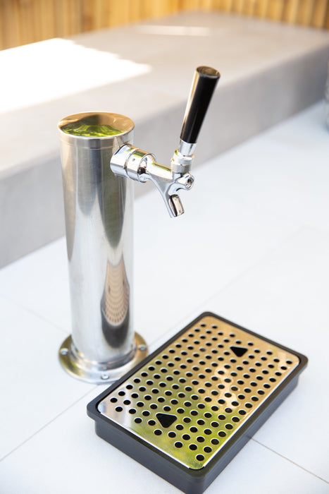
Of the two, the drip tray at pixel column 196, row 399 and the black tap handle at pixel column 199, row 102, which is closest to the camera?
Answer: black tap handle
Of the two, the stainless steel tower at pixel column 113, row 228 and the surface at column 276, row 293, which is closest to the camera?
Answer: stainless steel tower at pixel column 113, row 228
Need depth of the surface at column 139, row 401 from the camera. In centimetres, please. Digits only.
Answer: 102.6
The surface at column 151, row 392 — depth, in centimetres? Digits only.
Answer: 104.1
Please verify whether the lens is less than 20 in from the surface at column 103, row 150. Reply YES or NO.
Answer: NO
